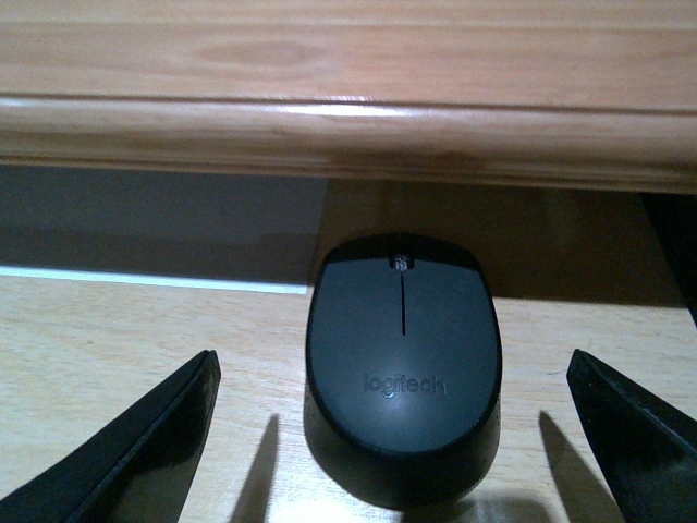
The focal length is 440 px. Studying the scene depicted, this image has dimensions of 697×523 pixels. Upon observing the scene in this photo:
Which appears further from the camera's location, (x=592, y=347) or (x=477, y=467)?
(x=592, y=347)

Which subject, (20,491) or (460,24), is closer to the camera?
(20,491)

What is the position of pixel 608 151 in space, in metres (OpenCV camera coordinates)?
(0.061, -0.027, 0.100)

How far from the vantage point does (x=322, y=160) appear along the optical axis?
0.112 m

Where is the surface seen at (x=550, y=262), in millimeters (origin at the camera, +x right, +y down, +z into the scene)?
(79, -2, 169)

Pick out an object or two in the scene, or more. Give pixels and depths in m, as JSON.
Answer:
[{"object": "pull-out tray", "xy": [110, 338], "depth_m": 0.161}]

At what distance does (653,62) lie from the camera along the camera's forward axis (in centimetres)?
11.0

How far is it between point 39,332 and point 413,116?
0.521ft

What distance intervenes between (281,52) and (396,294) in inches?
3.08

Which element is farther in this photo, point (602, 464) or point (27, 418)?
point (27, 418)

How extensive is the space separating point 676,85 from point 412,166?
0.216 ft

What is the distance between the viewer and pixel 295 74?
11.5cm

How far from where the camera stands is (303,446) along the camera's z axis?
0.442ft

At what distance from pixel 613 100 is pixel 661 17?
0.047 metres

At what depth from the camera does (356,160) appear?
111mm

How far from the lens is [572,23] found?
0.124m

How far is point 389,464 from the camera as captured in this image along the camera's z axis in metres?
0.108

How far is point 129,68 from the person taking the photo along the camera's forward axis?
0.401 ft
